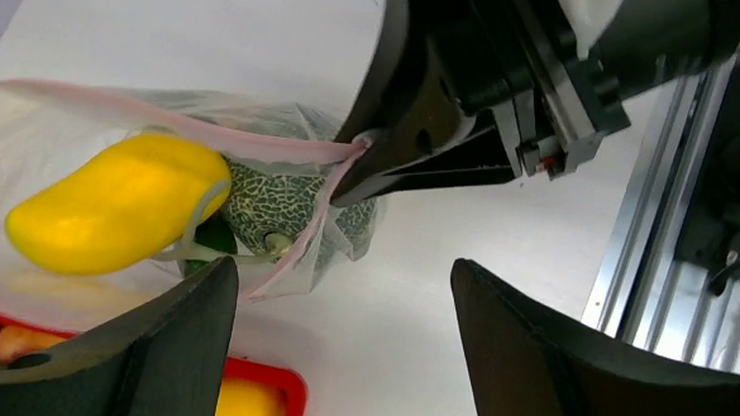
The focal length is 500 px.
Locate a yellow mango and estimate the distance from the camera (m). (x=113, y=201), 0.24 m
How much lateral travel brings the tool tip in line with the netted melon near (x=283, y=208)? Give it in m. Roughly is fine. left 0.04 m
